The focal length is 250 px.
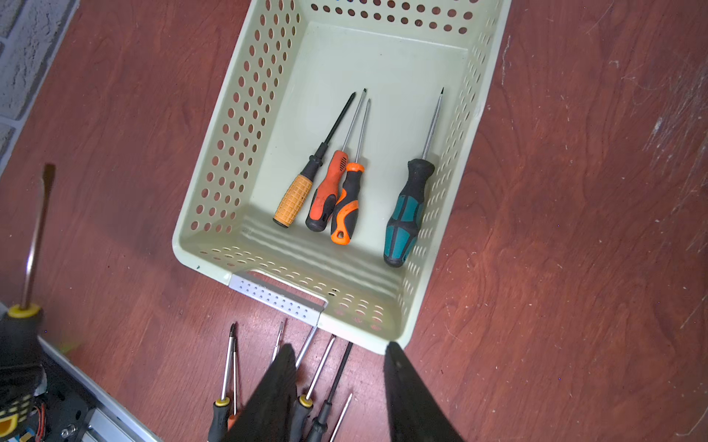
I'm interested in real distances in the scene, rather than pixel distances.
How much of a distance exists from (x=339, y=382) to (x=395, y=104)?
0.288 metres

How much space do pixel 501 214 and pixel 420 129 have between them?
11.6cm

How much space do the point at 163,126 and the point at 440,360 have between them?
1.438 ft

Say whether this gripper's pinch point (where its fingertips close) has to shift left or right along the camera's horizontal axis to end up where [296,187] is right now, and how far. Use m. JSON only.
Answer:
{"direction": "left", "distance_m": 0.047}

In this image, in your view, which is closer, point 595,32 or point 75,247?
point 595,32

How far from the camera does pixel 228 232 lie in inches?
10.94

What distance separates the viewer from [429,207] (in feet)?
0.768

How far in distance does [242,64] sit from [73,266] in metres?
0.366

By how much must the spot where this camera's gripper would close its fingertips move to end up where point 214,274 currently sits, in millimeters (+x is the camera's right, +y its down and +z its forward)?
(-104, -4, 113)

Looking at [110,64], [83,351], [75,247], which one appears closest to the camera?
[83,351]

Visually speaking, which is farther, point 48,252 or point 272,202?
point 48,252

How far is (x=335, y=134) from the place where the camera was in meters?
0.289

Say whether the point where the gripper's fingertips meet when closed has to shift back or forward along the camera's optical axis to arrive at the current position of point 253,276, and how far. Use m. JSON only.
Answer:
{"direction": "forward", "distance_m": 0.118}

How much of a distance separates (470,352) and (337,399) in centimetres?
14.2

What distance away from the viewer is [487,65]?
18.0 cm

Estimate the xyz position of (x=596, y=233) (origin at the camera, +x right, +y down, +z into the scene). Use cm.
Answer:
(23.9, 1.6, 23.2)

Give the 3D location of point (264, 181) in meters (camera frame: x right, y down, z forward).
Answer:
(-0.091, -0.038, 0.301)

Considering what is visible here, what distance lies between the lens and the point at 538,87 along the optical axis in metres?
0.254

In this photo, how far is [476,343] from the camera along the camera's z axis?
0.241 m

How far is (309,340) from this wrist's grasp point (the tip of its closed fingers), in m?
0.191

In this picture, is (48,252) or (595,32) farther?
(48,252)

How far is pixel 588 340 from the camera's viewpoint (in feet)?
0.735

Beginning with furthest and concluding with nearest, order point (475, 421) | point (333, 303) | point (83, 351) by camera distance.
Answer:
point (83, 351) → point (475, 421) → point (333, 303)

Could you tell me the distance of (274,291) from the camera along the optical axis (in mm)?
198

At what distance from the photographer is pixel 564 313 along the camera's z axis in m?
0.230

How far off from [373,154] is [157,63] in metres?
0.347

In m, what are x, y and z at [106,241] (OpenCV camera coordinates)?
(-0.323, 0.033, 0.343)
